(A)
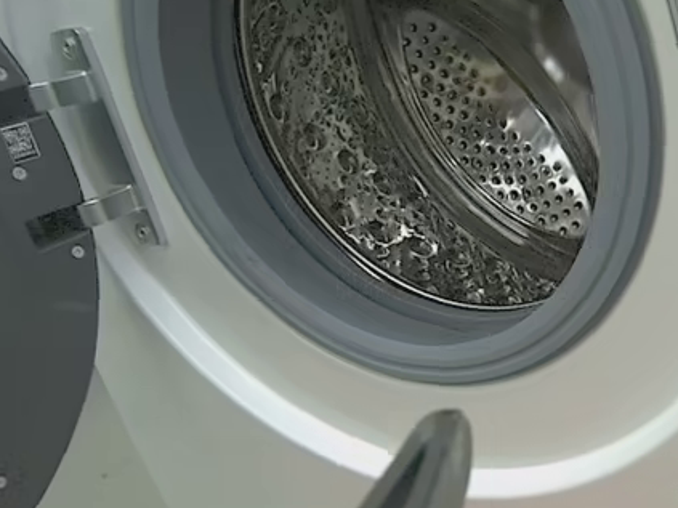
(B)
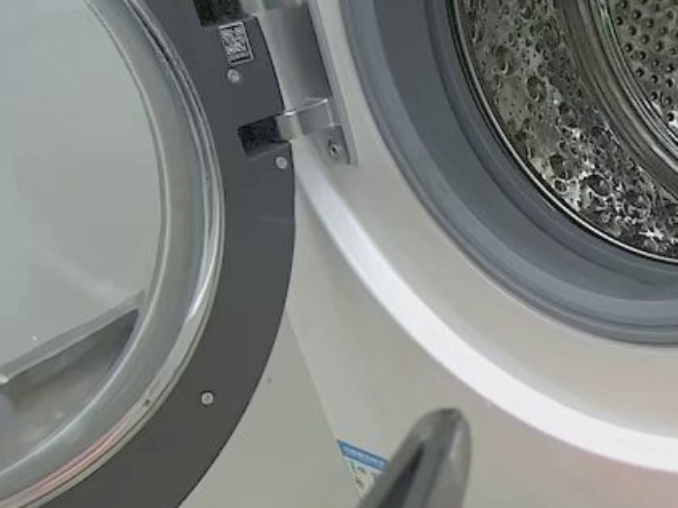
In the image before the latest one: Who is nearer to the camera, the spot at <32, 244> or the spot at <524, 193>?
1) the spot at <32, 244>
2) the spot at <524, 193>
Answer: 1
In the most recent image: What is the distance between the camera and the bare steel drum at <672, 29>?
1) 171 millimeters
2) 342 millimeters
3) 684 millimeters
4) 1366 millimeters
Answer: 3
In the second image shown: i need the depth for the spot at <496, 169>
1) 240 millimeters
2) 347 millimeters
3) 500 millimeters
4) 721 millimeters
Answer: 3
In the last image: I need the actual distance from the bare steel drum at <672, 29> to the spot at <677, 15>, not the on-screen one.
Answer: 12 millimeters
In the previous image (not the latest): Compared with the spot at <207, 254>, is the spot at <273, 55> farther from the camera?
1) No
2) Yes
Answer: 2
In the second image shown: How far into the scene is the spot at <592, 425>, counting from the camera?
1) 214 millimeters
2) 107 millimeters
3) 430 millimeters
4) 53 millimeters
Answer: 3
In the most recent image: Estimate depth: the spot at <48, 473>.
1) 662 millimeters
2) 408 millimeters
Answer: 2
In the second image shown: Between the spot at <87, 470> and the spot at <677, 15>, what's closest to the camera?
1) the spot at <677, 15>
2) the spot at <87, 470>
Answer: 2
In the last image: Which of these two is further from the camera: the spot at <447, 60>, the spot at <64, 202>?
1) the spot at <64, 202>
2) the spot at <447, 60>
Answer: 2
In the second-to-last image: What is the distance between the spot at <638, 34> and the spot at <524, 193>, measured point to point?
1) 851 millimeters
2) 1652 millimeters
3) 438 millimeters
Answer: 3
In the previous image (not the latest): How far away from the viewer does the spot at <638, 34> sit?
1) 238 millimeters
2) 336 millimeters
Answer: 2
